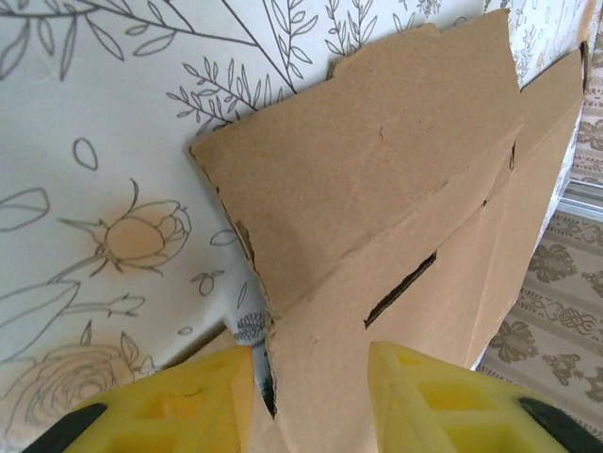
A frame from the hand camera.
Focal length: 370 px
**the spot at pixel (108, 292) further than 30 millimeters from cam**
yes

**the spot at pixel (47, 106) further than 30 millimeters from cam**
yes

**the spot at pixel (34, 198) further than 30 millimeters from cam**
yes

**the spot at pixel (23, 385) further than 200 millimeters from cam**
no

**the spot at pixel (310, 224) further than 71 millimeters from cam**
yes

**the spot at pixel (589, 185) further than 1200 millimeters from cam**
no

